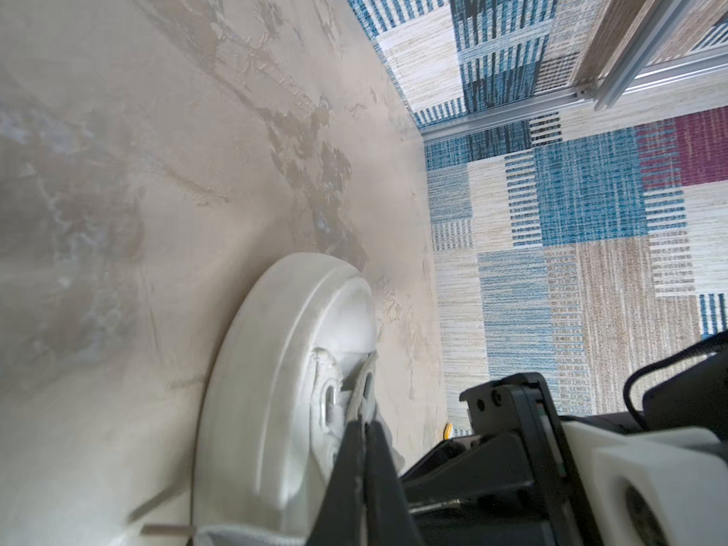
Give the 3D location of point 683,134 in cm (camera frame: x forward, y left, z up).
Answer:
(60.4, -64.5, 26.0)

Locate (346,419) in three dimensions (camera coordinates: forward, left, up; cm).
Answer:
(15.6, 0.9, -6.9)

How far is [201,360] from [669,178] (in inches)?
34.36

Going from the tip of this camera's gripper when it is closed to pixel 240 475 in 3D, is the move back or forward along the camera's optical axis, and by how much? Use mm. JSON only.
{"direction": "forward", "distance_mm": 21}

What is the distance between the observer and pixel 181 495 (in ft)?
0.400

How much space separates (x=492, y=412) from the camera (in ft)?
0.552

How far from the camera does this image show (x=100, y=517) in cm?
9.7

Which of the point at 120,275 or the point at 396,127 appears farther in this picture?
the point at 396,127

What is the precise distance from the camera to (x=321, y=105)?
0.835 feet

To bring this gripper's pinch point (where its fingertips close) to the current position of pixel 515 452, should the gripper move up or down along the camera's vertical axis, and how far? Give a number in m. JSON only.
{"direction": "down", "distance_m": 0.029}

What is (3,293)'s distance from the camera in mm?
81

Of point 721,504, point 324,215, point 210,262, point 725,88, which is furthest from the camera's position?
point 725,88

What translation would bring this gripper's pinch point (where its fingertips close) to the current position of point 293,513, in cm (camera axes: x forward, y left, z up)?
(2.1, 2.6, -3.6)

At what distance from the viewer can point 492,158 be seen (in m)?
0.735

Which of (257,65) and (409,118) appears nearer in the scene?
(257,65)

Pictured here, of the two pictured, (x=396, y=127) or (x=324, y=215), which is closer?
(x=324, y=215)

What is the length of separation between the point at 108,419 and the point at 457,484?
0.137m

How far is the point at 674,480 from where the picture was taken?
0.080m

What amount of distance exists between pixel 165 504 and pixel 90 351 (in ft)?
0.204

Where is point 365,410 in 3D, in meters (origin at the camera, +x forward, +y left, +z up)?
(0.170, -0.001, -0.070)

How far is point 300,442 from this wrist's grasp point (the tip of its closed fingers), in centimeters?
4.1

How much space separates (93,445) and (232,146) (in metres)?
0.129

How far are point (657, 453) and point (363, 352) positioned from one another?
127 mm

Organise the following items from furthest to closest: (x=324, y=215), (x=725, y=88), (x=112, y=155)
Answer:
(x=725, y=88)
(x=324, y=215)
(x=112, y=155)

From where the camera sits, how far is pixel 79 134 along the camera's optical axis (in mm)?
98

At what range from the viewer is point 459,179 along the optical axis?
0.763 meters

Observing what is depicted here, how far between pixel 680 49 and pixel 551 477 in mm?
805
